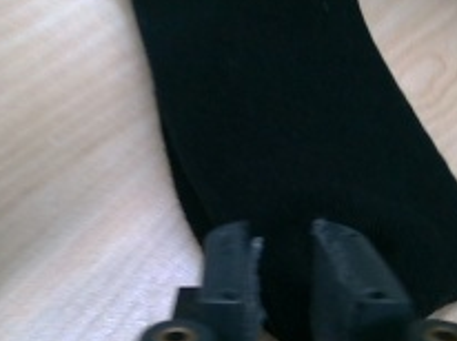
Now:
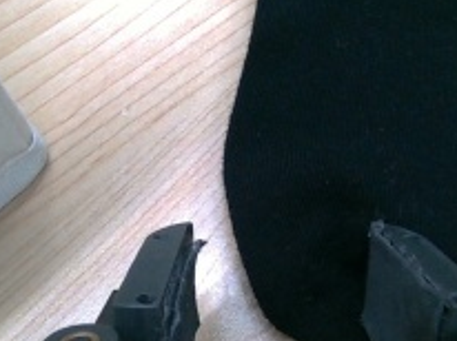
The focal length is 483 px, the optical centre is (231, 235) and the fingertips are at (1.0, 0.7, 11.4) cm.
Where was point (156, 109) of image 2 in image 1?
[87, 140]
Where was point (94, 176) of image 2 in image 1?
[21, 205]
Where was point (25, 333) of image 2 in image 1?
out of view
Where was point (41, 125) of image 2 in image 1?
out of view
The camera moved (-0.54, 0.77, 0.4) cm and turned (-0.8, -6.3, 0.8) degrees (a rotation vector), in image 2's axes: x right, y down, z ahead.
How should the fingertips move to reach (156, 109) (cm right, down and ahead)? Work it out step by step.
Match in image 1: (87, 140)
Lens distortion: small
Without the rotation = (87, 140) rotated by (0.8, 6.3, -0.8) degrees = (142, 137)
Parallax in y = 137 − 109 = 28 px
Pixels from centre = 137 − 235 = -98 px
Depth = (focal length × move down − pixels from centre × move ahead) ÷ parallax = (483 × 0.77 − (-98) × 0.4) ÷ 28 = (371.91 − (-39.2)) ÷ 28 = 411.11 ÷ 28 = 14.7 cm
Right of the camera = (x − centre x) × depth ÷ focal length = (156 − 231) × 14.7 ÷ 483 = -2.3 cm
Down from the camera = (y − centre y) × depth ÷ focal length = (109 − 235) × 14.7 ÷ 483 = -3.8 cm
Offset = (right, down, depth) − fingertips = (-2.3, -3.8, 14.7) − (1.0, 0.7, 11.4) = (-3.3, -4.5, 3.3) cm
Would the fingertips close on that exact spot? no
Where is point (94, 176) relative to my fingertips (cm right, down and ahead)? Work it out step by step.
Match in image 1: (21, 205)
Lens distortion: small
Without the rotation = (21, 205) rotated by (0.8, 6.3, -0.8) degrees = (81, 202)
Parallax in y = 202 − 176 = 26 px
Pixels from centre = 202 − 235 = -33 px
Depth = (focal length × move down − pixels from centre × move ahead) ÷ parallax = (483 × 0.77 − (-33) × 0.4) ÷ 26 = (371.91 − (-13.2)) ÷ 26 = 385.11 ÷ 26 = 14.8 cm
Right of the camera = (x − centre x) × depth ÷ focal length = (94 − 231) × 14.8 ÷ 483 = -4.2 cm
Down from the camera = (y − centre y) × depth ÷ focal length = (176 − 235) × 14.8 ÷ 483 = -1.8 cm
Offset = (right, down, depth) − fingertips = (-4.2, -1.8, 14.8) − (1.0, 0.7, 11.4) = (-5.2, -2.5, 3.4) cm
Would the fingertips close on that exact spot? no
